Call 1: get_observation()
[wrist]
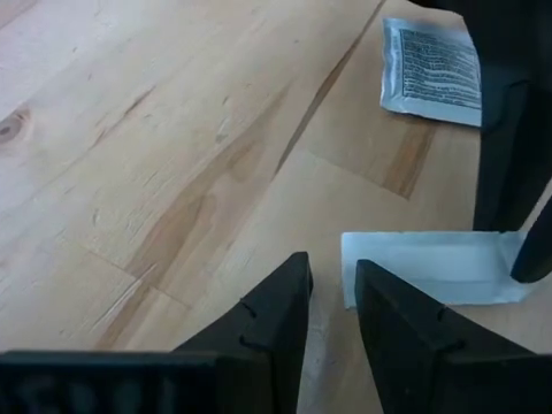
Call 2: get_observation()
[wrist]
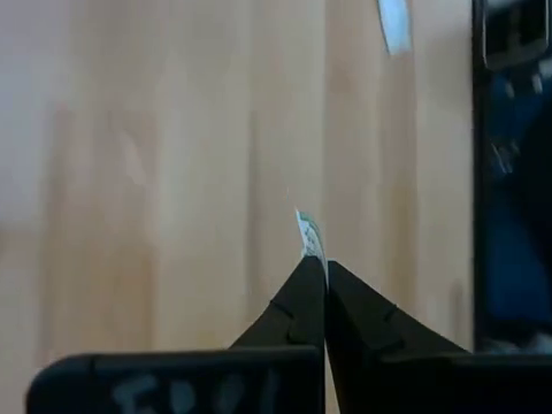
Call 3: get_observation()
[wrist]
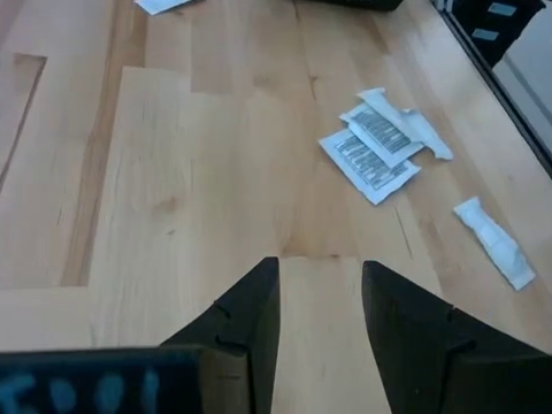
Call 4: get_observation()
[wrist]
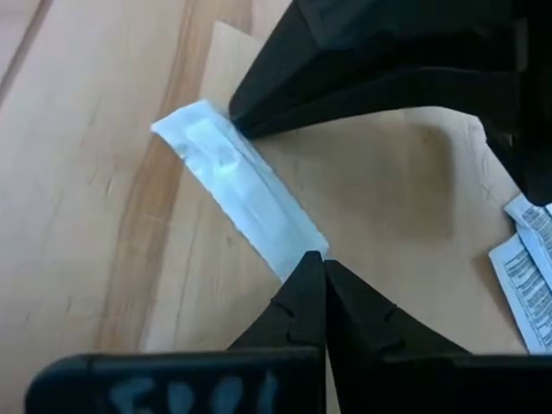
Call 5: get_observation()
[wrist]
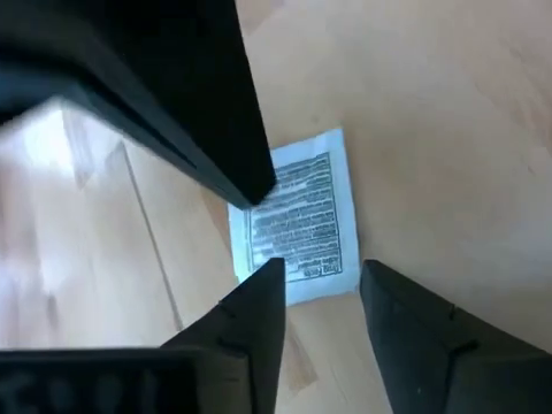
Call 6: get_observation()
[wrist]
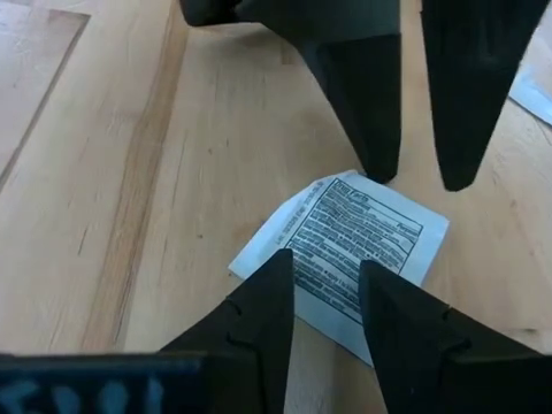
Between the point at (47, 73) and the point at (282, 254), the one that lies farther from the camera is the point at (47, 73).
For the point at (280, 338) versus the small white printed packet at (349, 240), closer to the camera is the point at (280, 338).
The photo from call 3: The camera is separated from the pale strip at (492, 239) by 228 millimeters.
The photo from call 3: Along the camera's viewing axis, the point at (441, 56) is 355 millimeters out.
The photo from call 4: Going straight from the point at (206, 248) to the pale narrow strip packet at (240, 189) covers 21 millimeters.
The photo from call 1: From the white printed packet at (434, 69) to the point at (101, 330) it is 149 millimeters.
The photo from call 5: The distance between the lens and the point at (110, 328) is 142 millimeters.
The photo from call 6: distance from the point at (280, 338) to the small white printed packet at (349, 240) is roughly 42 millimeters
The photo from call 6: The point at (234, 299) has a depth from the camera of 78 millimeters.
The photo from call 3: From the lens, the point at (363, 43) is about 336 millimeters away.
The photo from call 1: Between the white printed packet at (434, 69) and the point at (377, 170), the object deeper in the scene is the white printed packet at (434, 69).
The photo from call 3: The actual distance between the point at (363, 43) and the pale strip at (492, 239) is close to 209 millimeters.
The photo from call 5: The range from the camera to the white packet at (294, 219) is 108 millimeters.
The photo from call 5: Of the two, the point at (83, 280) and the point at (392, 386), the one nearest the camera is the point at (392, 386).
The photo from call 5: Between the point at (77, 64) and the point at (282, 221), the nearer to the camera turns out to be the point at (77, 64).
